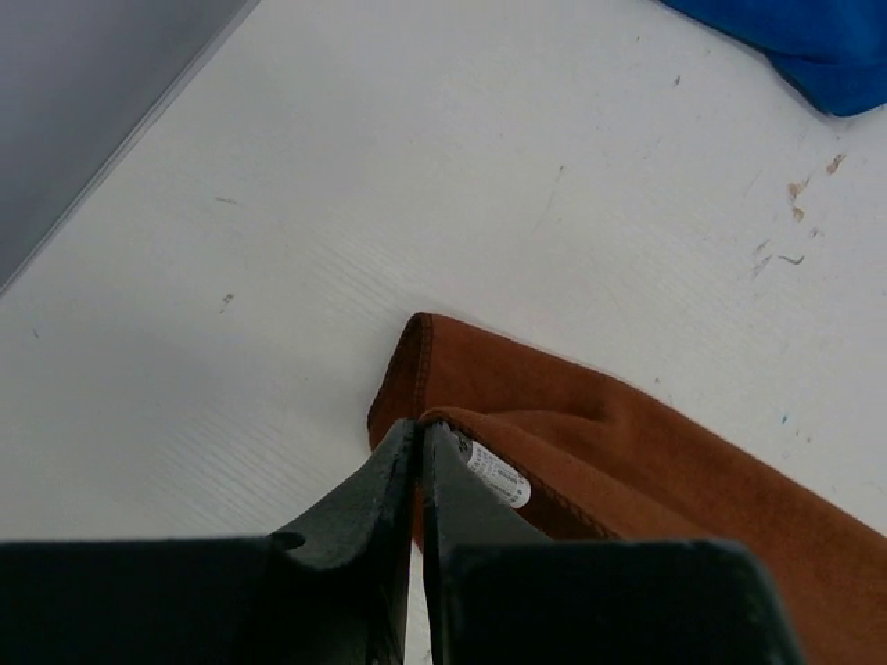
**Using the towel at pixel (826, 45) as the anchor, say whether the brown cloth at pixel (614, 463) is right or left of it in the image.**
Left.

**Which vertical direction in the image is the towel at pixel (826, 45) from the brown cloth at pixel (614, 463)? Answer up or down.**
Up.

